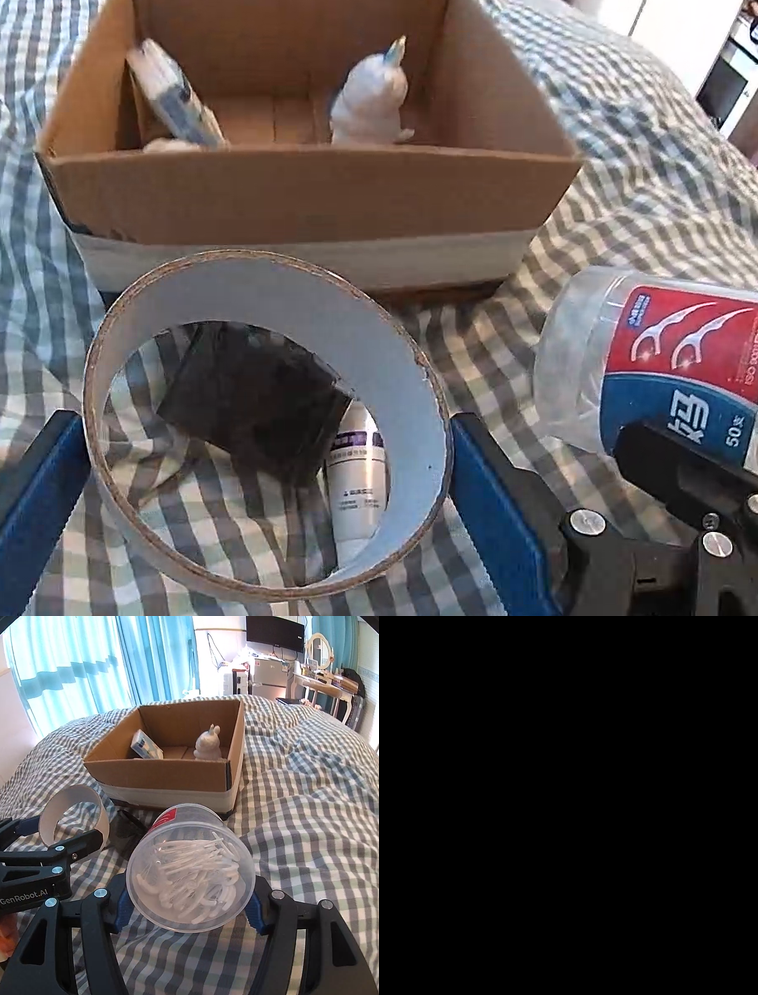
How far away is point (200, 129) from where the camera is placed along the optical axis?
0.823ft

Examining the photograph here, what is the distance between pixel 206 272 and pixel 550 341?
0.344ft

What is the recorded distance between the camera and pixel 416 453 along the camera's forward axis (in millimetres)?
124

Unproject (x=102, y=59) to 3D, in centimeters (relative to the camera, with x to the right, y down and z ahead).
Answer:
(-13.0, -12.4, 20.3)

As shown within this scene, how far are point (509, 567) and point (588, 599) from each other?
0.79 inches

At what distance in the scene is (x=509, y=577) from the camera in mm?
79

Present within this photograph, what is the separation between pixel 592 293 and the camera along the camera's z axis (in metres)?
0.15

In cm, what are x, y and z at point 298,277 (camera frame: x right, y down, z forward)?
(-2.0, -0.8, 12.7)

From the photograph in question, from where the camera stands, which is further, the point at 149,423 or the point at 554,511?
the point at 149,423

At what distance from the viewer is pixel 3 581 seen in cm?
5.4

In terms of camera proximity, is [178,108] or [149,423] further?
[178,108]

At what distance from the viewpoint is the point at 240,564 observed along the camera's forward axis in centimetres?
17.2

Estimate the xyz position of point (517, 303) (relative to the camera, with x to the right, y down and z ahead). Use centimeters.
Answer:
(7.6, -0.2, 27.5)

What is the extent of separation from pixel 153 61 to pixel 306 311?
0.651 ft

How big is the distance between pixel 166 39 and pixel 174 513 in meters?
0.28

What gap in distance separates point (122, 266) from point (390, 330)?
0.440 ft

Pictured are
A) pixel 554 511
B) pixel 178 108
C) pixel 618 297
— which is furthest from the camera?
pixel 178 108

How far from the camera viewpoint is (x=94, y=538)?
0.15m

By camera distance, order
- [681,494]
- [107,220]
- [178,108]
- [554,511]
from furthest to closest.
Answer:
[178,108], [107,220], [681,494], [554,511]

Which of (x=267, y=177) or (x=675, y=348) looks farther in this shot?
(x=267, y=177)

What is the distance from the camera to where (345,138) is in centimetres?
31.5

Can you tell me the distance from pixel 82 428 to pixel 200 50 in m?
0.29

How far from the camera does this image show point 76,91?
175mm
